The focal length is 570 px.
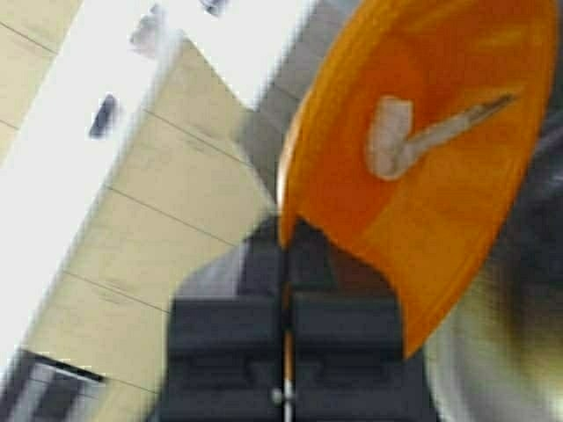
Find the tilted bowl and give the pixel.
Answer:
(439, 202)

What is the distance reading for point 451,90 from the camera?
0.213m

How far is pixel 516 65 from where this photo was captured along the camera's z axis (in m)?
0.206

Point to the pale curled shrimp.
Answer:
(386, 138)

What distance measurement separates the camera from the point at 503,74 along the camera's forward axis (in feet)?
0.687

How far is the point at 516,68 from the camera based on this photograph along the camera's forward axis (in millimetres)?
207
